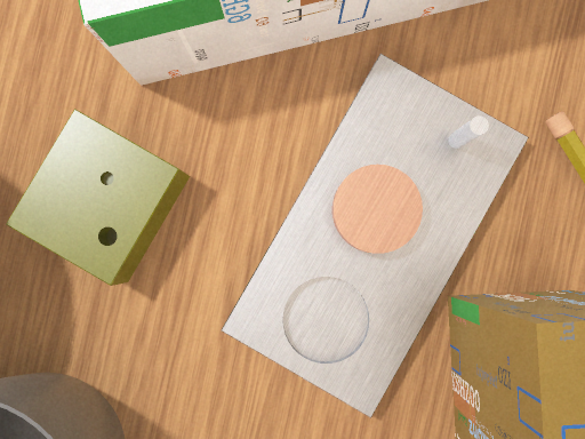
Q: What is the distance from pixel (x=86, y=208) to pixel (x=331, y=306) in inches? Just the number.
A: 4.9
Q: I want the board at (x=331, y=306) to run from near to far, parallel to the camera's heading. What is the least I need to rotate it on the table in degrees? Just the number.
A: 32
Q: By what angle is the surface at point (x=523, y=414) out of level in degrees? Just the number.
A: 90
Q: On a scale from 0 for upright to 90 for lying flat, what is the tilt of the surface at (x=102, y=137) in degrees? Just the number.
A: 90
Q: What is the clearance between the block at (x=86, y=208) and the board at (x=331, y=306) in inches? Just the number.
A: 2.0
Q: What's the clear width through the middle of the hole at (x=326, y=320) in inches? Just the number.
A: 1.6
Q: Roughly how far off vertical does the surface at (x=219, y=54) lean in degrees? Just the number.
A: 0
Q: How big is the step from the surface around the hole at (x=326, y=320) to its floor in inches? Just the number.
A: 0.2
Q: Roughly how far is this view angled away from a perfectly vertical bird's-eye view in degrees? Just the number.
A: 3
